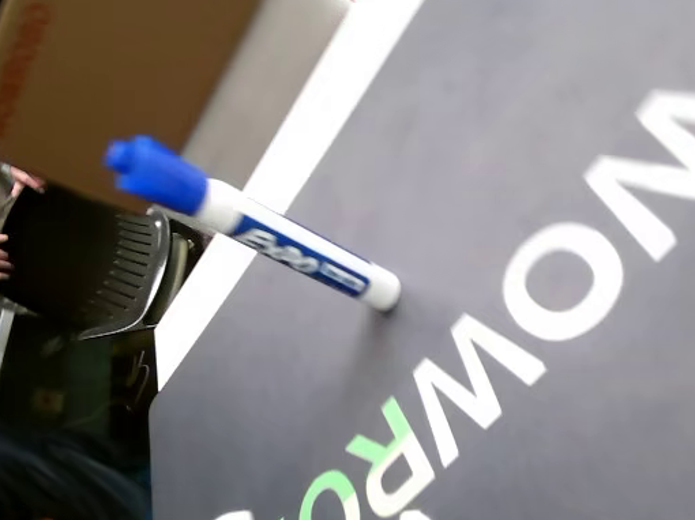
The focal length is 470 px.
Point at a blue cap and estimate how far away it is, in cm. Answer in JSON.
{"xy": [151, 172], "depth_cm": 14.4}
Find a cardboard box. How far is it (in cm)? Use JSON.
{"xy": [91, 63], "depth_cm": 55.9}
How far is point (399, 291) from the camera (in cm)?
21.6
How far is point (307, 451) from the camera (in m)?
0.228
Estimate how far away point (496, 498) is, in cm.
15.3
